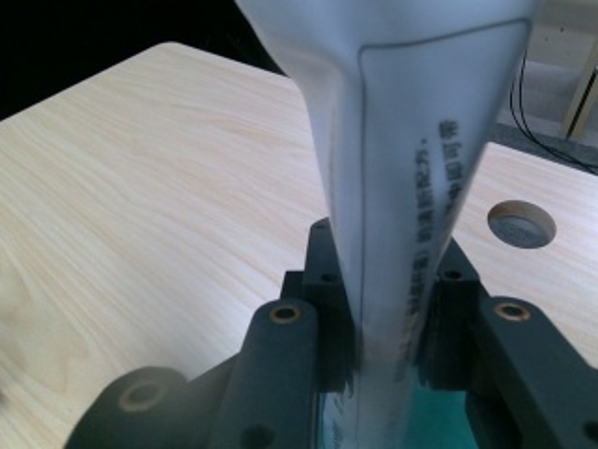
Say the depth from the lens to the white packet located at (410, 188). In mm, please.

55 mm

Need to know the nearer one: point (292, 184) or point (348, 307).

Point (348, 307)

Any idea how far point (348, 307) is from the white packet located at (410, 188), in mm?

31 mm

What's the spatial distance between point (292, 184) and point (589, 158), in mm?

1329 mm

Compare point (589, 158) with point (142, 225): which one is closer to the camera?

Point (142, 225)

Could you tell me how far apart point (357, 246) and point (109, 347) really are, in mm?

266 mm

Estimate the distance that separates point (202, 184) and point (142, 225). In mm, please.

63 mm

